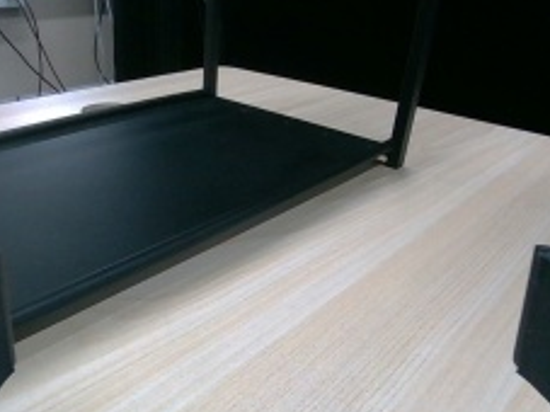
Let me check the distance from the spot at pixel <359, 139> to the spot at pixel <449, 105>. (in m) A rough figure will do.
0.72 m.
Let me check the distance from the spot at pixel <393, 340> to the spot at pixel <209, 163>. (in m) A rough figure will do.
0.18 m.
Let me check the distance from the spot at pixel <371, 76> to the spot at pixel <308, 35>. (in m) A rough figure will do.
0.18 m.
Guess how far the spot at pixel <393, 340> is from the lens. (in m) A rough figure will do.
0.22 m.
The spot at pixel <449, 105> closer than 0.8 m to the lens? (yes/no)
No.
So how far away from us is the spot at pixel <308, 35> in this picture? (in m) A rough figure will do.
1.24 m.
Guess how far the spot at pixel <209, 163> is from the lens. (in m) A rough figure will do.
0.35 m.
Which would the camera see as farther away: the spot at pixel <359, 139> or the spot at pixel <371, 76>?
The spot at pixel <371, 76>.
